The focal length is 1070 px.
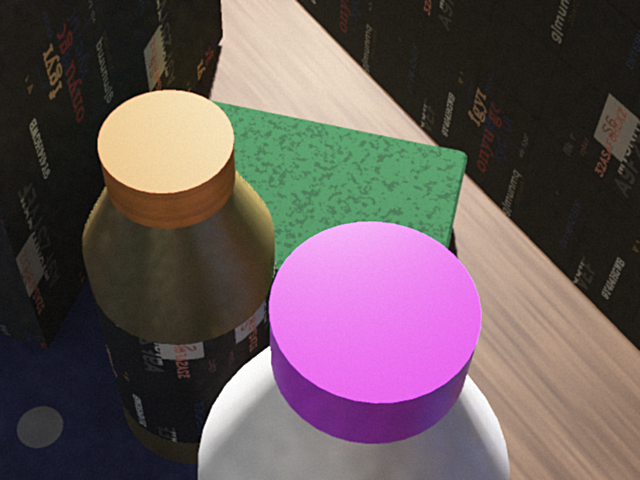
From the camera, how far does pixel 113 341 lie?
27.7cm

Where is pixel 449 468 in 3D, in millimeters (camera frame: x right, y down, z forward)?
(20, 36, 168)

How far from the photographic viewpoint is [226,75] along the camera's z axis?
0.42 m

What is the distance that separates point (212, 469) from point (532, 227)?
0.56m

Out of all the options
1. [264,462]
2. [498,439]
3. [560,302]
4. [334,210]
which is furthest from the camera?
[560,302]

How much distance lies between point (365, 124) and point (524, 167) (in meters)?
0.31

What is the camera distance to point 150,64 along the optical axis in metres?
0.36

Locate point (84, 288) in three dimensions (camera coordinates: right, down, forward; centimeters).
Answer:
(-7.9, 1.6, 35.7)

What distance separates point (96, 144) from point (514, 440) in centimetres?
16.0

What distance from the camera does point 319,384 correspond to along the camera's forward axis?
0.14m

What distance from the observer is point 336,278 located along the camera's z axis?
154mm

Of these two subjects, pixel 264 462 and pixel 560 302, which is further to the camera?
pixel 560 302

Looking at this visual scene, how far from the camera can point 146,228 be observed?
0.24 m

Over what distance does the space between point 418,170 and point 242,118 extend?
6.2 centimetres

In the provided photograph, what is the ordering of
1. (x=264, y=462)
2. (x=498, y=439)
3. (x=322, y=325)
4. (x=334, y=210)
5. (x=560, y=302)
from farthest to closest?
(x=560, y=302) > (x=334, y=210) > (x=498, y=439) > (x=264, y=462) > (x=322, y=325)

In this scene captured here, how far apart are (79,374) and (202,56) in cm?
13.7

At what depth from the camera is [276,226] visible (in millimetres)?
332

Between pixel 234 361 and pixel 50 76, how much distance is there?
92 millimetres

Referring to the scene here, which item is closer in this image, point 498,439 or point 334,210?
point 498,439

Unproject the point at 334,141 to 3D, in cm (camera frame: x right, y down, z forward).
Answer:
(0.5, -3.3, 35.3)

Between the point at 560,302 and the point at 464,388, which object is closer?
the point at 464,388

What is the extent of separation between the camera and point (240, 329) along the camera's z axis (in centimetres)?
26.9

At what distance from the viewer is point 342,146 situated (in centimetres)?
35.2
